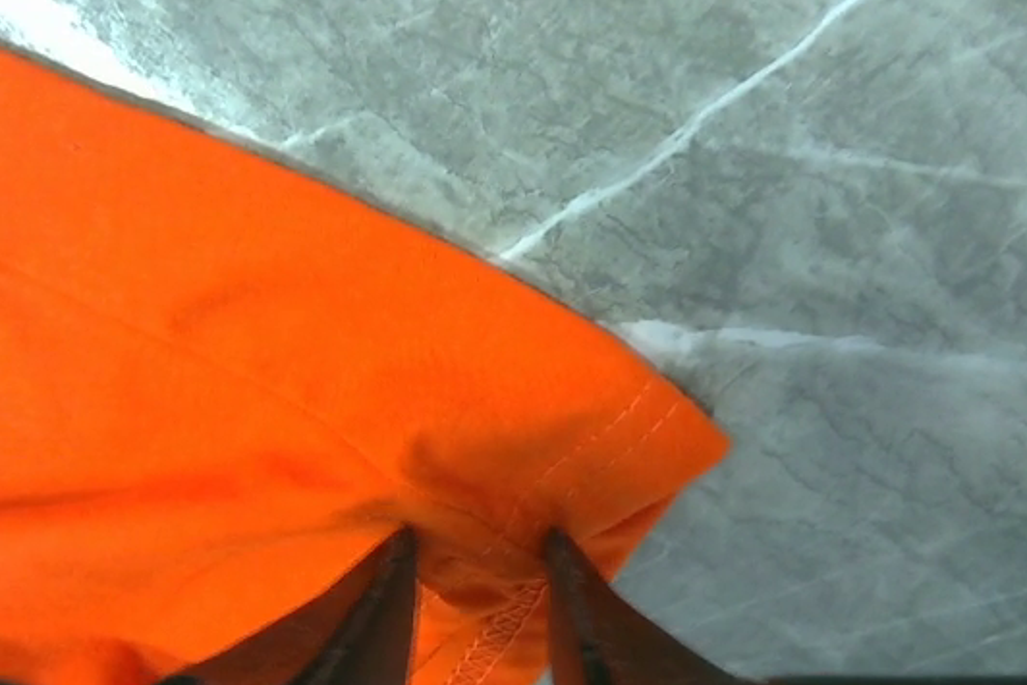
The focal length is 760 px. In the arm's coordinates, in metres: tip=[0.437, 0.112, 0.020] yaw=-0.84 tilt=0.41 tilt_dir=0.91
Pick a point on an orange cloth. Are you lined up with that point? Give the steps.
Orange cloth: pixel (174, 373)
Where the gripper would land: (478, 549)
Error right in the image ≈ -0.055 m
Error up in the image ≈ 0.035 m
Image right, in the arm's axes = (cos(yaw), sin(yaw)) = (cos(-0.84), sin(-0.84)) = (0.667, -0.745)
Image up, in the arm's axes = (-sin(yaw), cos(yaw)) = (0.745, 0.667)
Move = error right · image right + error up · image up = -0.055 · (0.667, -0.745) + 0.035 · (0.745, 0.667) = (-0.011, 0.064) m
Goal = tip + move = (0.437, 0.112) + (-0.011, 0.064) = (0.426, 0.176) m
Distance to move = √((-0.011)² + 0.064²) = 0.065 m
Lined up (within 0.02 m)? 0.065 ≥ 0.02, so no
